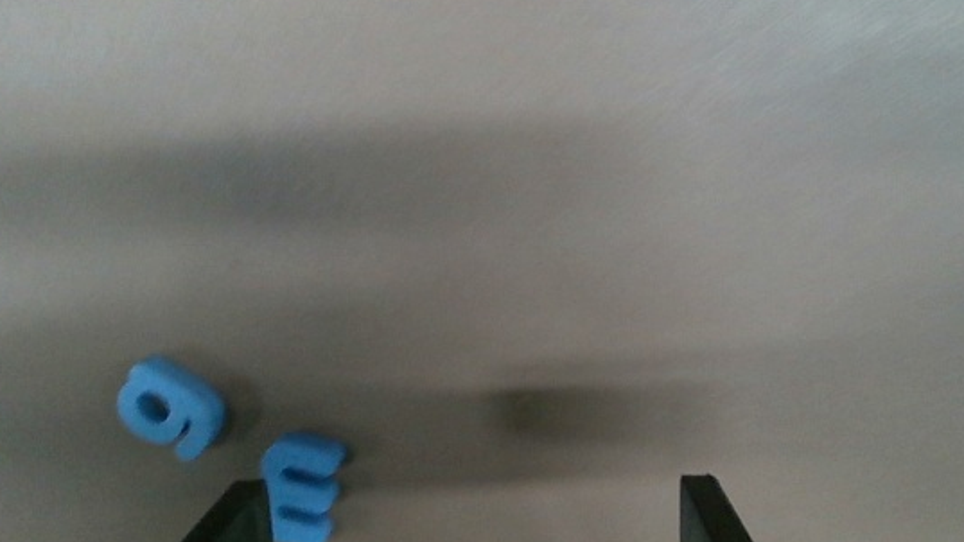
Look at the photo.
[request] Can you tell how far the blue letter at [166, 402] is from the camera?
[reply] It's roughly 0.232 m from the lens.
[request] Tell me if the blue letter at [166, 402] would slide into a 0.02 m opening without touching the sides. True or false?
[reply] false
